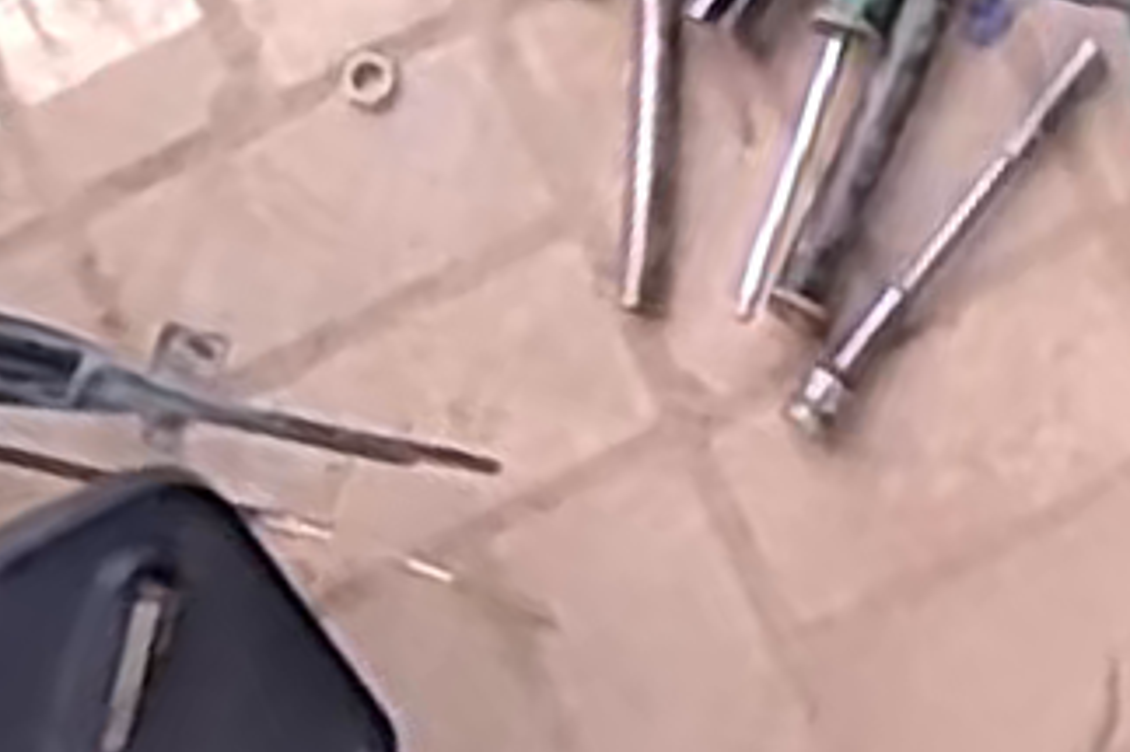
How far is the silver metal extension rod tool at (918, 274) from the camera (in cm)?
101.6
